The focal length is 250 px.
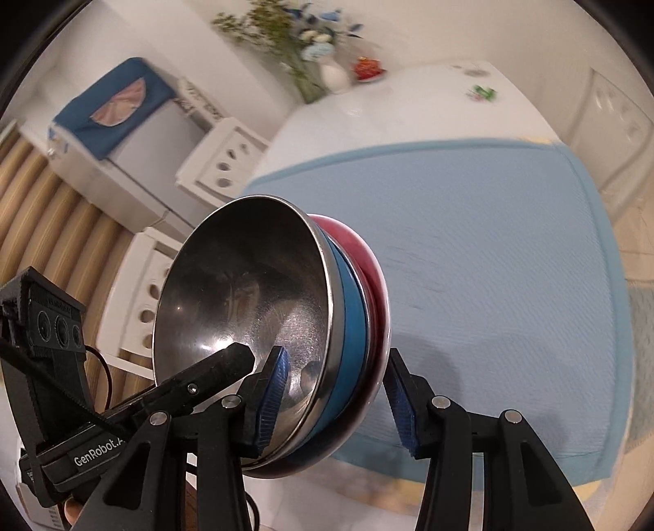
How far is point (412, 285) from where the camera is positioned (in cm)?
28.5

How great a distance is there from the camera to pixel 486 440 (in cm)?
5.7

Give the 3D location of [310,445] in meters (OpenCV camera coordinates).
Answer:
(-0.009, 0.071, 0.098)

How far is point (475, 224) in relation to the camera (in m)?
0.273

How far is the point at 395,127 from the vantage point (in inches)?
17.77

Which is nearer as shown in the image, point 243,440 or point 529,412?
point 243,440

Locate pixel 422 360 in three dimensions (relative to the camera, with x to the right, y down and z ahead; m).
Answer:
(0.097, 0.075, 0.243)

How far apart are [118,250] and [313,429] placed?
167.4 cm

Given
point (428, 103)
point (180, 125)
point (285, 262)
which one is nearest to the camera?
point (285, 262)

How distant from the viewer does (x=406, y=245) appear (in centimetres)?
31.0

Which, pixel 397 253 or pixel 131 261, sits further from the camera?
pixel 131 261

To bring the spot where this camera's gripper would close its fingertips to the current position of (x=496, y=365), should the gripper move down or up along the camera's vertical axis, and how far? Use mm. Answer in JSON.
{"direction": "down", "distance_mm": 40}

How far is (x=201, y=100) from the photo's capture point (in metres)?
0.683

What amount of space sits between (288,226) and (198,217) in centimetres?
119.0

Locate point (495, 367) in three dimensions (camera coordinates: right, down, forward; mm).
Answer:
(165, 78, 202)

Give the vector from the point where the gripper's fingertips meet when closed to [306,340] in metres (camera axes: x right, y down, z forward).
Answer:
(-0.014, -0.007, 0.011)

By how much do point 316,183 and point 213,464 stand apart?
0.479 metres

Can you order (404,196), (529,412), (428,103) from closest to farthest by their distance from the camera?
(529,412) → (404,196) → (428,103)

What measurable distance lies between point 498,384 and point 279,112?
992mm

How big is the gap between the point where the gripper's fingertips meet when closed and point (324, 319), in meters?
0.021

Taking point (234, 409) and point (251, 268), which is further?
point (251, 268)

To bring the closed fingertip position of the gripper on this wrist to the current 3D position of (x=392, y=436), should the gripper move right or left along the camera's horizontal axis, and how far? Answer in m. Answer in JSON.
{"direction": "right", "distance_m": 0.064}

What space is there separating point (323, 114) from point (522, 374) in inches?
31.94

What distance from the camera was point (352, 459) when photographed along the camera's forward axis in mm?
226

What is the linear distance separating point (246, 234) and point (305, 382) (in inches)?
3.54

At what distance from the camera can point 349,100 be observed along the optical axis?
0.627m

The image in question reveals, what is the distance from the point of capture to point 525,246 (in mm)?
229
